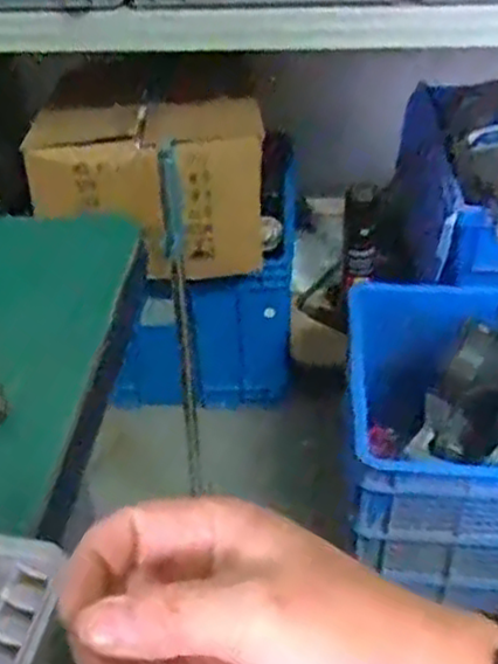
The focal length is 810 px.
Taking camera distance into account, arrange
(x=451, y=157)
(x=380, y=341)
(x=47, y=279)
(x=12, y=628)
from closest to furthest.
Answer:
1. (x=12, y=628)
2. (x=47, y=279)
3. (x=380, y=341)
4. (x=451, y=157)

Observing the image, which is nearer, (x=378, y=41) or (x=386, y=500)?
(x=386, y=500)

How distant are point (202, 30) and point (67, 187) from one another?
346 millimetres

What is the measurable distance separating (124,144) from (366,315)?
18.85 inches

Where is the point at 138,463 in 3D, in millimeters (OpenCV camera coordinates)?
(-221, 263, 1602)

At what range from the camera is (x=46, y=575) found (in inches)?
14.05

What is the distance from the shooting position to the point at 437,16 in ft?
4.160

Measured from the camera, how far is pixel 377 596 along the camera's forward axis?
0.856ft

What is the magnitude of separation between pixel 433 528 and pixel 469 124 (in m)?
0.969

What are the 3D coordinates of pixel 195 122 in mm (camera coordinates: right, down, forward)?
(-92, -356, 1390)

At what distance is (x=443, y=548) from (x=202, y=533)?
0.973 metres

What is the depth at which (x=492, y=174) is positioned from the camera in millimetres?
1534

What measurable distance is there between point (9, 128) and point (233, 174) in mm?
656

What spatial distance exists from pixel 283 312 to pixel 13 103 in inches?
28.24

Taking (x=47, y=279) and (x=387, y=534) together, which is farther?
(x=387, y=534)

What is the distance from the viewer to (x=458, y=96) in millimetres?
1698

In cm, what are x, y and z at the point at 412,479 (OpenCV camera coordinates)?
(21.3, 19.6, 109.6)

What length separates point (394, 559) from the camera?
3.887 ft

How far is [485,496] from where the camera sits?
1.104 metres

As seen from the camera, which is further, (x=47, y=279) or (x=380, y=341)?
(x=380, y=341)

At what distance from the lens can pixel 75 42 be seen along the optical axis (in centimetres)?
143.6

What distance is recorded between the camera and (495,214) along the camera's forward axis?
1.430 meters

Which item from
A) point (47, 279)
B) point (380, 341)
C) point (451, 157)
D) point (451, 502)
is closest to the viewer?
point (47, 279)
